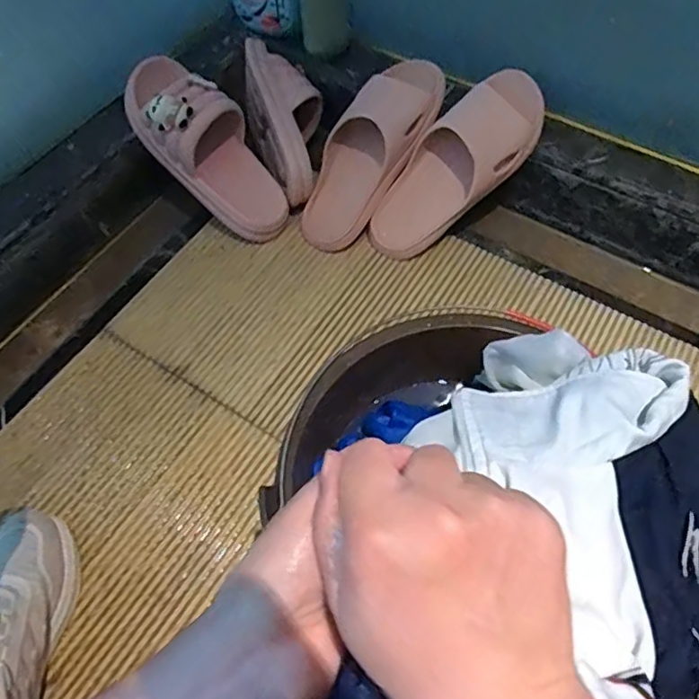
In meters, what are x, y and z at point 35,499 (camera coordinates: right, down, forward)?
(-0.310, 0.148, 0.566)

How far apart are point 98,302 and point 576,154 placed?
60.5 centimetres

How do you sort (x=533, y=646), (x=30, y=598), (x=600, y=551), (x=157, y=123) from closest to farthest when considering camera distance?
(x=533, y=646) < (x=600, y=551) < (x=30, y=598) < (x=157, y=123)

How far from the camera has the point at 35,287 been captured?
0.665 metres

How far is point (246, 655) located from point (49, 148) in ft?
2.105

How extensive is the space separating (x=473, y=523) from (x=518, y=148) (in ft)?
1.898

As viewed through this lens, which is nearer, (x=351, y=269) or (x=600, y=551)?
(x=600, y=551)

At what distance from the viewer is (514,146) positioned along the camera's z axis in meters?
0.661

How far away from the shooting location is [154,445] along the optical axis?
0.602 m

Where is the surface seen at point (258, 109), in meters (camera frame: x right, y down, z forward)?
(-0.121, -0.320, 0.761)

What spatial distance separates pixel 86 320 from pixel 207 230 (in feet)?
0.602

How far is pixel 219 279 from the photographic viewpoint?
2.299 ft

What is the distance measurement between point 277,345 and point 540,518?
0.485 meters

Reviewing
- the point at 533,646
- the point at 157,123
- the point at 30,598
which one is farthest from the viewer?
the point at 157,123

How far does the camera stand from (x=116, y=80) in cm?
69.2

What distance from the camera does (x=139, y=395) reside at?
2.049 ft

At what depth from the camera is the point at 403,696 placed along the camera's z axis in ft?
0.614

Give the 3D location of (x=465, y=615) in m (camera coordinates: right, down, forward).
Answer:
(0.037, 0.085, 0.183)

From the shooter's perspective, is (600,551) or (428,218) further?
(428,218)

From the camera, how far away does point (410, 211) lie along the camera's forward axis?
2.295 feet

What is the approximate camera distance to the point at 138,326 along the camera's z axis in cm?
66.7

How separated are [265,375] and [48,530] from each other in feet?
0.845

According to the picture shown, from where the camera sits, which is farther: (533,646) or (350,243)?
(350,243)
